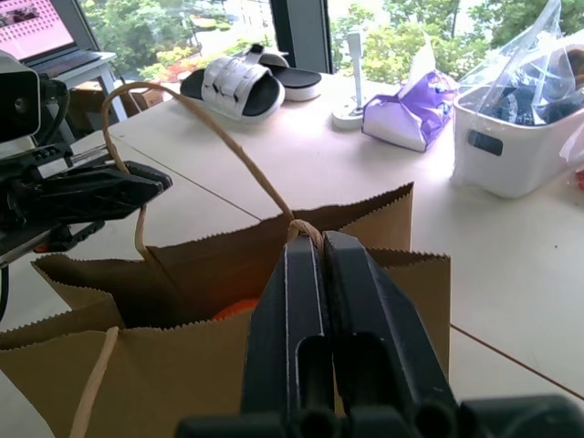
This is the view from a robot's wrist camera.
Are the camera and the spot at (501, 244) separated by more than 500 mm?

No

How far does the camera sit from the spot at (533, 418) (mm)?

44 mm

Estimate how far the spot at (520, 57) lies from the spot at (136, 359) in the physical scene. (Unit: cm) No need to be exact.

42 cm

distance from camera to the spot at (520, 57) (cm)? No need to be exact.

35 cm

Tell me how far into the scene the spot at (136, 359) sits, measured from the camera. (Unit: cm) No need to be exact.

16 cm

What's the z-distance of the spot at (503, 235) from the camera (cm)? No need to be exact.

34 cm

